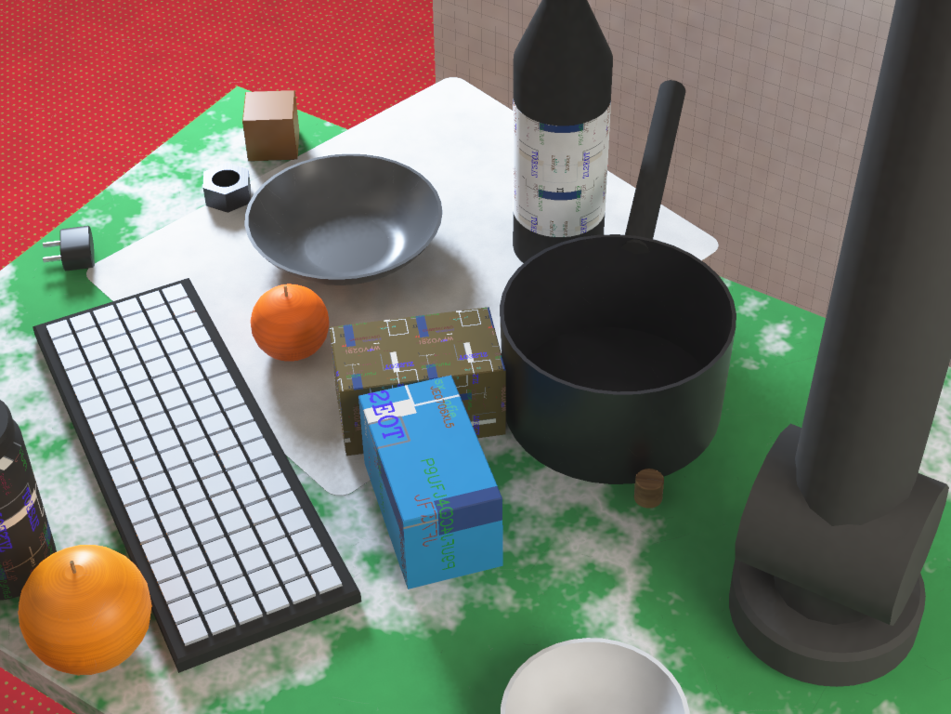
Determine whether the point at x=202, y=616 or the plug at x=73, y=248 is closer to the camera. The point at x=202, y=616.
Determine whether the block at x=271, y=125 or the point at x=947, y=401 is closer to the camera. The point at x=947, y=401.
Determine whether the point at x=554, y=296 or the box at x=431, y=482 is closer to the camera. The box at x=431, y=482.
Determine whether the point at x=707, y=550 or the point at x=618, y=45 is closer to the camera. The point at x=707, y=550.
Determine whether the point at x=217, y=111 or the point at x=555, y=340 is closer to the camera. The point at x=555, y=340.
